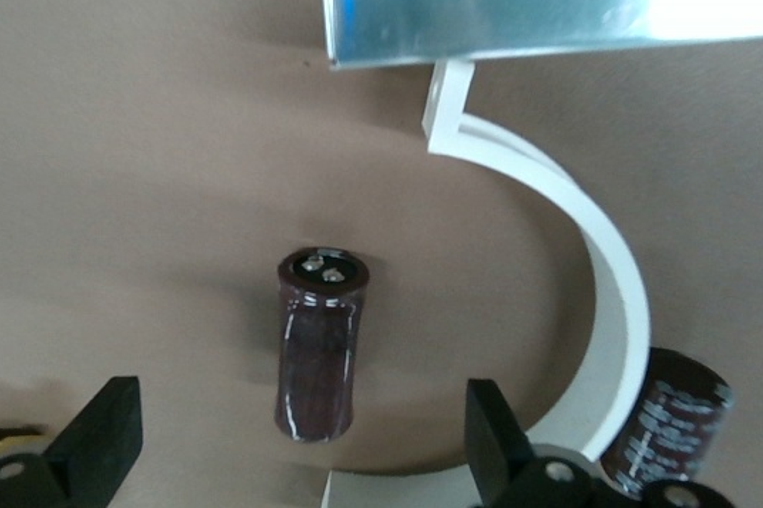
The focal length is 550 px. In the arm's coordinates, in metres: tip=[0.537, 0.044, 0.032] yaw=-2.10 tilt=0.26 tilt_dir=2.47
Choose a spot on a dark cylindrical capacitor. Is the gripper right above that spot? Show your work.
Dark cylindrical capacitor: pixel (319, 345)
Where the gripper would land: (307, 374)
Error right in the image ~ 0.005 m
Error up in the image ~ 0.012 m
Image right, in the arm's axes = (cos(yaw), sin(yaw)) = (cos(-2.10), sin(-2.10)) = (-0.505, -0.863)
Image up, in the arm's axes = (-sin(yaw), cos(yaw)) = (0.863, -0.505)
Move = error right * image right + error up * image up = 0.005 * (-0.505, -0.863) + 0.012 * (0.863, -0.505) = (0.008, -0.010) m
Goal = tip + move = (0.537, 0.044) + (0.008, -0.010) = (0.545, 0.034) m
Distance to move = sqrt(0.008**2 + (-0.010)**2) = 0.013 m
Lined up (within 0.02 m)? 0.013 < 0.02, so yes
